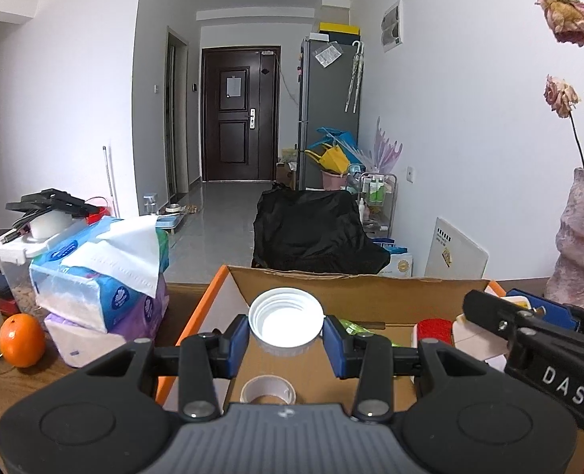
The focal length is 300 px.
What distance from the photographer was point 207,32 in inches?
140.50

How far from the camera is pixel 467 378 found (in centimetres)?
6.3

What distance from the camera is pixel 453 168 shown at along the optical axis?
1.183m

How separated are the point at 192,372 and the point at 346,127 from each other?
2.895 meters

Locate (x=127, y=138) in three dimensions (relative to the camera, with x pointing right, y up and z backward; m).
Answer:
(-1.371, 0.840, -2.131)

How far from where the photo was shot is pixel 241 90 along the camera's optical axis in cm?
402.5

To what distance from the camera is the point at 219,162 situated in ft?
14.432

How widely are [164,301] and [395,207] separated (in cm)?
176.3

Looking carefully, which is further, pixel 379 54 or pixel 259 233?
pixel 379 54

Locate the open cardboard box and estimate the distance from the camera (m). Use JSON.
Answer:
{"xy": [369, 290], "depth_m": 0.324}

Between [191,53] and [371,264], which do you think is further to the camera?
[191,53]

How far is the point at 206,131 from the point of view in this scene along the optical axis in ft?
13.798

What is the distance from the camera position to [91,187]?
223.1cm

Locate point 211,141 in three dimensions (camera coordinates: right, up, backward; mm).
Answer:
(-1216, 1466, -4273)

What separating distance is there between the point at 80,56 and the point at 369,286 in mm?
2932

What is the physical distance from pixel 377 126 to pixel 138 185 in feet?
6.815

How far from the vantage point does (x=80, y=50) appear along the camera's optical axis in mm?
1734

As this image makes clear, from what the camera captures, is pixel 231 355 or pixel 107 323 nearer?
pixel 231 355
